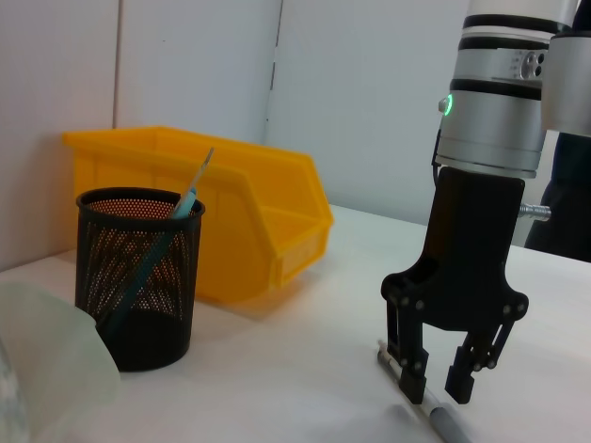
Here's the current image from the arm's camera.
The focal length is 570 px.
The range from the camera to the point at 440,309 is 32.0 cm.
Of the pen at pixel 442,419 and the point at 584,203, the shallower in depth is the pen at pixel 442,419.
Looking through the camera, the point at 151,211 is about 42.3 cm away.
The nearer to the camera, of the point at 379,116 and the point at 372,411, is the point at 372,411.
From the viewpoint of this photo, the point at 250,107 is 89.6 cm away.
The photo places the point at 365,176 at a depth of 91.9 cm.
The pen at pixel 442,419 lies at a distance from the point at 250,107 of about 63.8 cm.
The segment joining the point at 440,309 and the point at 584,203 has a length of 142.9 cm.
